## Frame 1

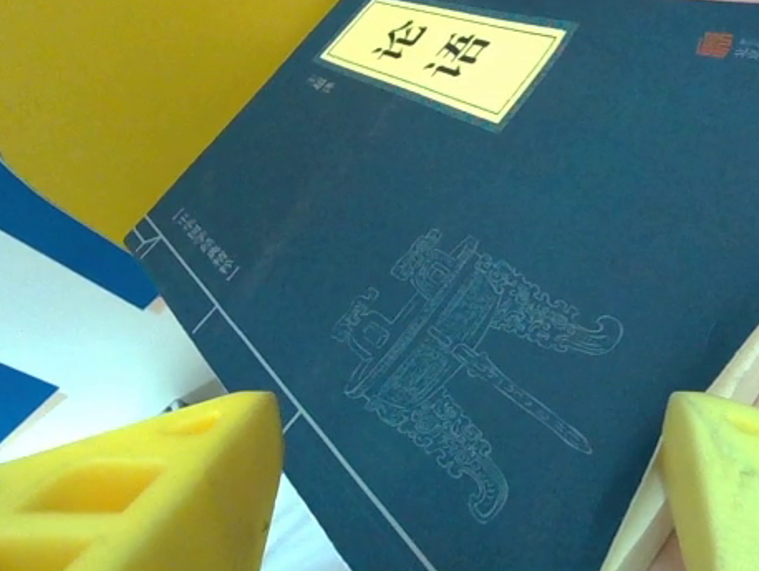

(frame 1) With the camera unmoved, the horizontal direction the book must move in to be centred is left.
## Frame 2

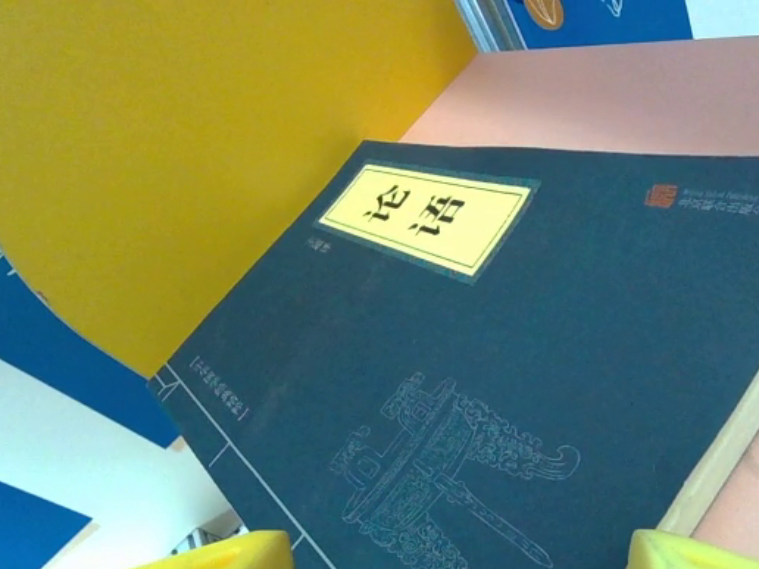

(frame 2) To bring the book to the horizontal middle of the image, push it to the left.
